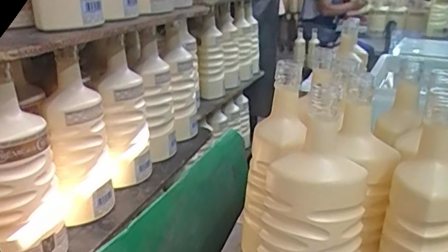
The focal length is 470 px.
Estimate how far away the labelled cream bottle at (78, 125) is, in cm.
64.1
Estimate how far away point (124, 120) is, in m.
0.691
